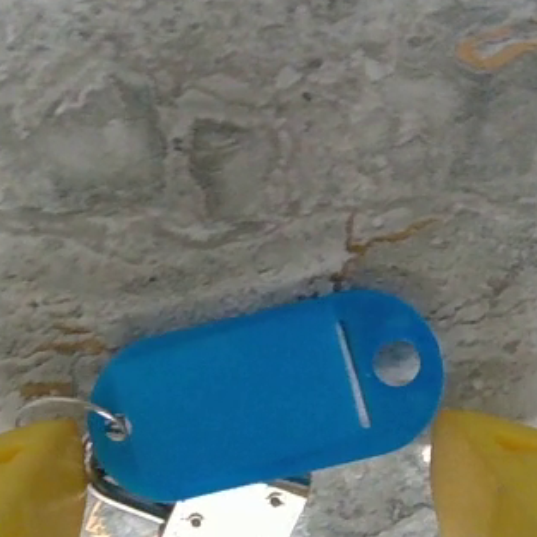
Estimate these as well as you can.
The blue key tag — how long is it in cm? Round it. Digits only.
5

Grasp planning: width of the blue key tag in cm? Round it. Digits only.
2

